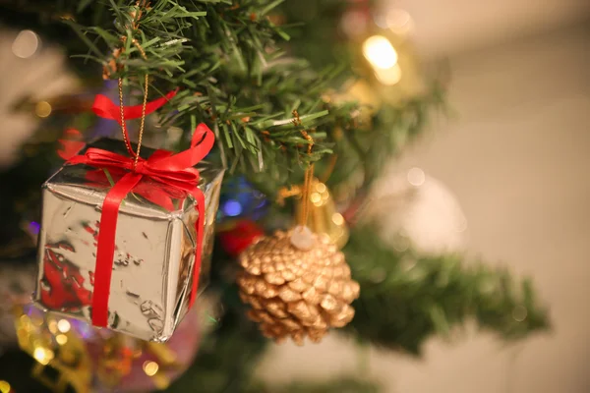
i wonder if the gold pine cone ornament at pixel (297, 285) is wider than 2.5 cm yes
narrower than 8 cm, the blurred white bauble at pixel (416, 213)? yes
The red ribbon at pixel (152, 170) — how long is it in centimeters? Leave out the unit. 7.4
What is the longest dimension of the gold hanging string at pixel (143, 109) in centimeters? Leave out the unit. 4.0
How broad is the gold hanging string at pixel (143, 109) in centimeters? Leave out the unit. 0.8
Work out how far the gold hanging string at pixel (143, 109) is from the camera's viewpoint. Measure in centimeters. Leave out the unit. 22.8
